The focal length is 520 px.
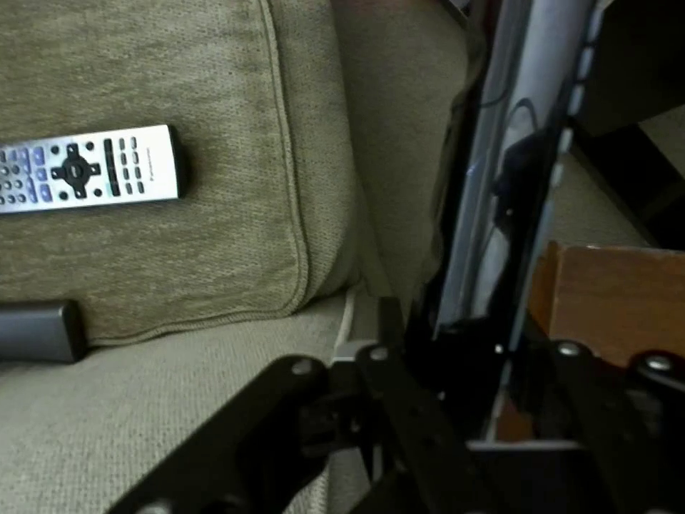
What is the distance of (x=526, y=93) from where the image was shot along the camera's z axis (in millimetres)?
125

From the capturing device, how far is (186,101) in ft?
1.25

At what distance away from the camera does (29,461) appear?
266 millimetres

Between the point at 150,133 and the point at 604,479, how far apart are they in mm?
356

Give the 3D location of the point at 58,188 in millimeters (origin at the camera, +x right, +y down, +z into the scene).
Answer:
(-208, -50, 388)

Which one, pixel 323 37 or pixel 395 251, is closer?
pixel 323 37

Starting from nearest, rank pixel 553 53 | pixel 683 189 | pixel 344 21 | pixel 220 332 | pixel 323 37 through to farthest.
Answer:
pixel 553 53, pixel 220 332, pixel 323 37, pixel 683 189, pixel 344 21

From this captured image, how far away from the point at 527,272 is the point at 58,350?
40.0 cm

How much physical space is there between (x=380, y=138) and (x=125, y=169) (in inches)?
19.09

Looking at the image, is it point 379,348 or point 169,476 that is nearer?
point 169,476

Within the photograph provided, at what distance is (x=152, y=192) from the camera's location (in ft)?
1.23

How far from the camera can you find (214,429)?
0.325 feet

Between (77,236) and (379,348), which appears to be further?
(77,236)

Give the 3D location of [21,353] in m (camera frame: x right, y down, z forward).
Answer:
(-0.256, 0.077, 0.421)

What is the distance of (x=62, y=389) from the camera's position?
0.34 m

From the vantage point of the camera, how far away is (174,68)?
0.38 m

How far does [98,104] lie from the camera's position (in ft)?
1.27

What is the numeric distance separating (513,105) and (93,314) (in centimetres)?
39.2

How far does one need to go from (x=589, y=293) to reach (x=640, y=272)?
0.02 metres

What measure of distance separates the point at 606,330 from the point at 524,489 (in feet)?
0.59

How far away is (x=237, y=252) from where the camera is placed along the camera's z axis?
398 mm

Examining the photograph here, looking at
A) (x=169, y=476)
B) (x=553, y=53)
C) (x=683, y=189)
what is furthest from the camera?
(x=683, y=189)

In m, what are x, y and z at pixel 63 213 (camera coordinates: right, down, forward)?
(-0.214, -0.033, 0.406)
